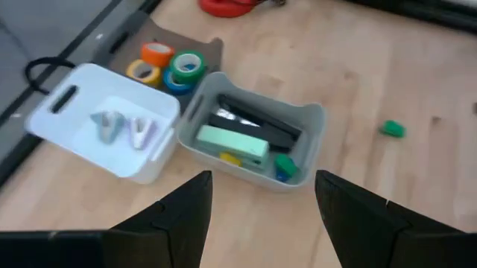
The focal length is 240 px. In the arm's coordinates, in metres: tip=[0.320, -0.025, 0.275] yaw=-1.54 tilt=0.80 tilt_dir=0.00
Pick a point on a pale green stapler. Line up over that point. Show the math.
Pale green stapler: pixel (232, 141)
Going straight down, the gripper lands at: (241, 230)
Error right in the image ~ -0.014 m
Error up in the image ~ 0.125 m
Image right, in the arm's axes = (cos(yaw), sin(yaw)) = (cos(-1.54), sin(-1.54)) = (0.031, -1.000)
Image up, in the arm's axes = (-sin(yaw), cos(yaw)) = (1.000, 0.031)
Move = error right * image right + error up * image up = -0.014 * (0.031, -1.000) + 0.125 * (1.000, 0.031) = (0.125, 0.018) m
Goal = tip + move = (0.320, -0.025) + (0.125, 0.018) = (0.445, -0.007) m
Length of the move = sqrt(0.125**2 + 0.018**2) = 0.126 m
Lined up before the move (within 0.02 m)? 0.126 >= 0.02, so no
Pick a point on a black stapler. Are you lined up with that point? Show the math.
Black stapler: pixel (256, 124)
Going straight down, the gripper lands at: (241, 230)
Error right in the image ~ 0.025 m
Error up in the image ~ 0.167 m
Image right, in the arm's axes = (cos(yaw), sin(yaw)) = (cos(-1.54), sin(-1.54)) = (0.031, -1.000)
Image up, in the arm's axes = (-sin(yaw), cos(yaw)) = (1.000, 0.031)
Move = error right * image right + error up * image up = 0.025 * (0.031, -1.000) + 0.167 * (1.000, 0.031) = (0.168, -0.020) m
Goal = tip + move = (0.320, -0.025) + (0.168, -0.020) = (0.488, -0.045) m
Length of the move = sqrt(0.168**2 + (-0.020)**2) = 0.169 m
Lined up (within 0.02 m)? 0.169 >= 0.02, so no
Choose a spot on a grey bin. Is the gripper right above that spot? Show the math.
Grey bin: pixel (247, 173)
Going straight down, the gripper lands at: (241, 230)
Error right in the image ~ 0.006 m
Error up in the image ~ 0.069 m
Image right, in the arm's axes = (cos(yaw), sin(yaw)) = (cos(-1.54), sin(-1.54)) = (0.031, -1.000)
Image up, in the arm's axes = (-sin(yaw), cos(yaw)) = (1.000, 0.031)
Move = error right * image right + error up * image up = 0.006 * (0.031, -1.000) + 0.069 * (1.000, 0.031) = (0.069, -0.004) m
Goal = tip + move = (0.320, -0.025) + (0.069, -0.004) = (0.389, -0.029) m
Length of the move = sqrt(0.069**2 + (-0.004)**2) = 0.069 m
Lined up (within 0.02 m)? 0.069 >= 0.02, so no
